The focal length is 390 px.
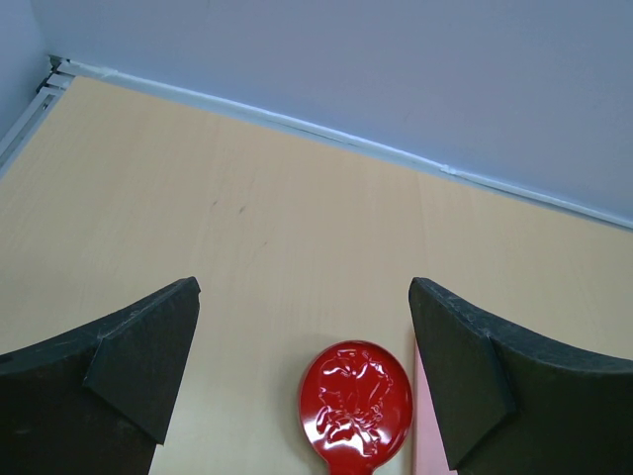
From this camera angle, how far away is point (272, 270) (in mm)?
441

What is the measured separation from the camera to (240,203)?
0.478 metres

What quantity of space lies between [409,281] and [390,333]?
81mm

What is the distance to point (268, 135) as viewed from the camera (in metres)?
0.558

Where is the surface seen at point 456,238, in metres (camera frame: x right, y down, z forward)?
(0.197, -0.006, 0.555)

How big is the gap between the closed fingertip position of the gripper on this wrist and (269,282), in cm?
28.7

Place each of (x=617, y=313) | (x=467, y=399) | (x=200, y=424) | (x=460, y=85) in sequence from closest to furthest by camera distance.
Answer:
1. (x=467, y=399)
2. (x=200, y=424)
3. (x=460, y=85)
4. (x=617, y=313)

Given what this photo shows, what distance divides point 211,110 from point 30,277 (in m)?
0.319

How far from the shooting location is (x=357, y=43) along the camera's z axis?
1.617ft

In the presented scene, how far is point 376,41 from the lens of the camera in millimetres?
488

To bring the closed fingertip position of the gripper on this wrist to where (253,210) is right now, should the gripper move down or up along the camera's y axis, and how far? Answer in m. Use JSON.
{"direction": "up", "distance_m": 0.057}

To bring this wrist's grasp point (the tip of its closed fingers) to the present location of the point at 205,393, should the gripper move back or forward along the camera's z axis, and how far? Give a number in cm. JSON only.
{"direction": "forward", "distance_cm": 20.3}

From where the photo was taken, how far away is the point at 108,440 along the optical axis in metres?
0.087

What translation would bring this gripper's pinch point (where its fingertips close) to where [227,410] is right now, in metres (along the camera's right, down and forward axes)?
(-0.077, 0.136, 0.201)

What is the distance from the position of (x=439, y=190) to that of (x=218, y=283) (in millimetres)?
372

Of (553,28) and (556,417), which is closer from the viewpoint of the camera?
(556,417)

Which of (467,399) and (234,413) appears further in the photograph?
(234,413)

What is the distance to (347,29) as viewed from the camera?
0.480 m

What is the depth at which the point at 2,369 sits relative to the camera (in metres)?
0.066

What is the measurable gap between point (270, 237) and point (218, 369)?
16.4 cm

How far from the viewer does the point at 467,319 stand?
99mm

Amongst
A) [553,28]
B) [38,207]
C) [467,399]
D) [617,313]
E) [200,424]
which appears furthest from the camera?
[617,313]

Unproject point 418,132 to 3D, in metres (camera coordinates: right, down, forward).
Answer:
(0.155, -0.173, 0.601)

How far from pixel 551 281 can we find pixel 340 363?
1.261 ft

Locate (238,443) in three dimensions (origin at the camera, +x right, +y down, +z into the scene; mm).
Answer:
(-71, 177, 338)

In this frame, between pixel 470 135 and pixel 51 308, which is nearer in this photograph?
pixel 51 308

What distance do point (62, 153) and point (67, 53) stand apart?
194 mm
